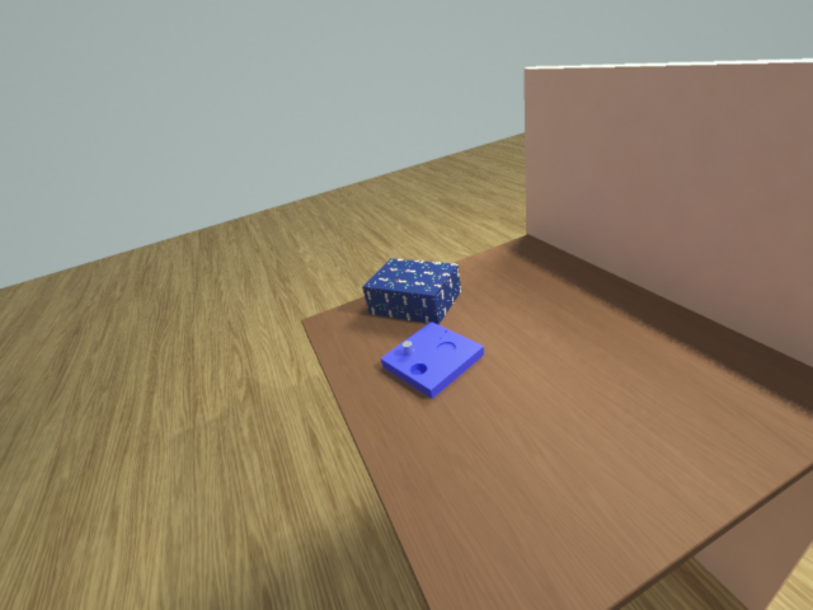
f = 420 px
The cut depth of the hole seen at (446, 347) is 0.5 centimeters.
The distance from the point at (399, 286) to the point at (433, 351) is 22.6 centimeters.
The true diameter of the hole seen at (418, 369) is 3.9 centimeters.
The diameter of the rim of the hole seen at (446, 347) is 4.5 centimeters.
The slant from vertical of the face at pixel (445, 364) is 90 deg.
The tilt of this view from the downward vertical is 57 deg.
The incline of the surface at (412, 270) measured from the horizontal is 0 deg.
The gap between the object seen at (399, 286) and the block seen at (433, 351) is 2.2 centimeters.
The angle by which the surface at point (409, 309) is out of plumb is 0 deg.
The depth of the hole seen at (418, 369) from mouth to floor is 1.8 centimeters.
